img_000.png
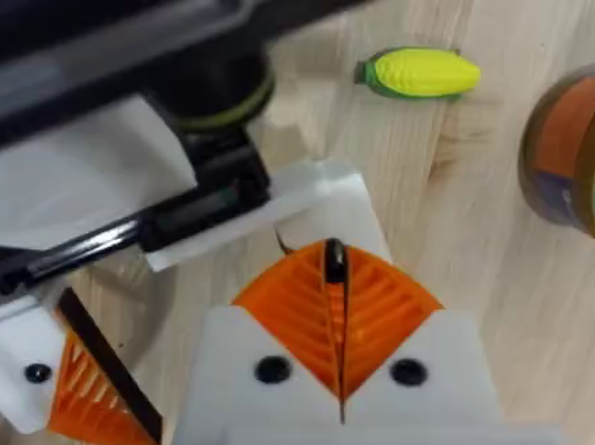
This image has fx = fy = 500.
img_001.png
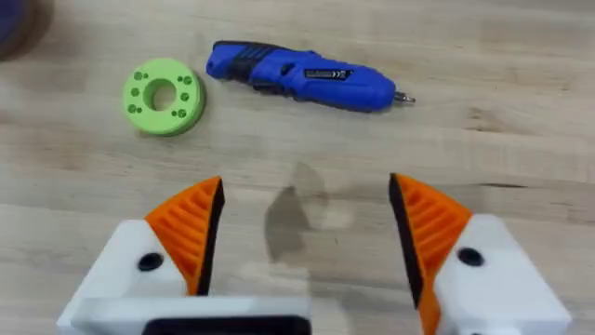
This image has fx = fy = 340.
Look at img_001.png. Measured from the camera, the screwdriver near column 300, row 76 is 350 millimetres away.
